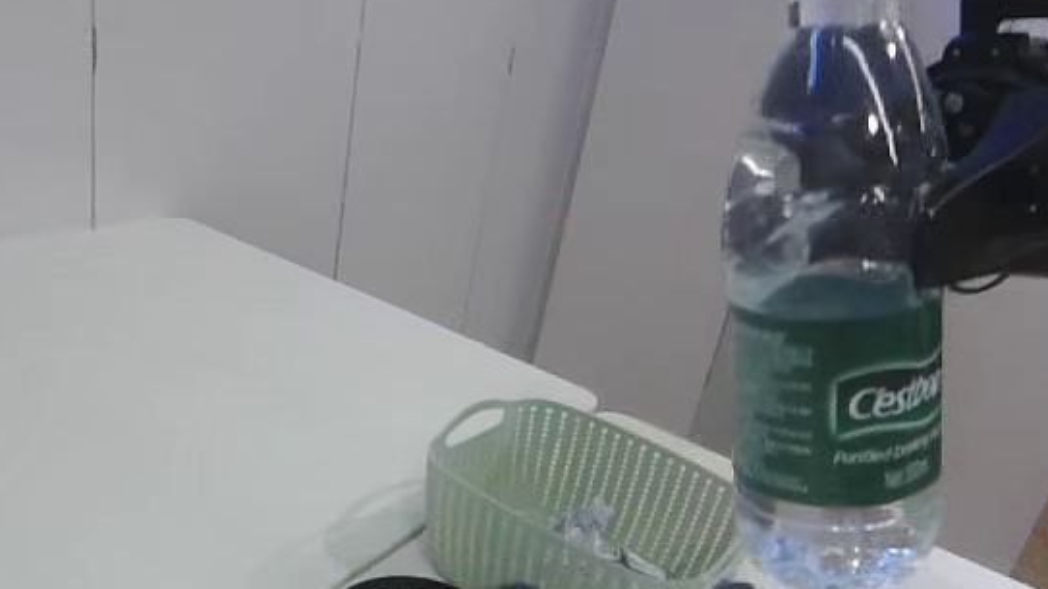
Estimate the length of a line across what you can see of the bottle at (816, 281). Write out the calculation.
Physical span: about 4.8 cm
Endpoints: (728, 281), (913, 283)
Span in pixels = sqrt((913 - 728)^2 + (283 - 281)^2) = 185 px
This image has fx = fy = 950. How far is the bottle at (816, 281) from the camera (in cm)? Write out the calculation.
Distance = focal length * physical span / span in pixels = 950 * 4.8 / 185 = 24.6 cm
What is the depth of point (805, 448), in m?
0.260
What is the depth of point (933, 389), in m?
0.264
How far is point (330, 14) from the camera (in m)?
1.208
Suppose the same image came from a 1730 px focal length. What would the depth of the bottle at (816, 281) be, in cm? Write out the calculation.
Distance = focal length * physical span / span in pixels = 1730 * 4.8 / 185 = 44.9 cm
